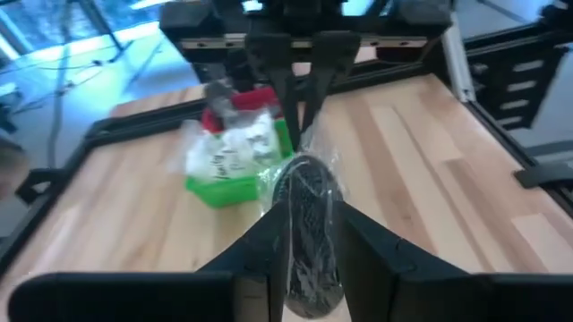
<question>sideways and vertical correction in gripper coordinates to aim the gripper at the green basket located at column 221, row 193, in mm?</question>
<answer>Shift 102 mm left and 118 mm down.</answer>
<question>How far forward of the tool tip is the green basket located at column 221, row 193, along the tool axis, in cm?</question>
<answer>Roughly 26.2 cm ahead of the tips.</answer>
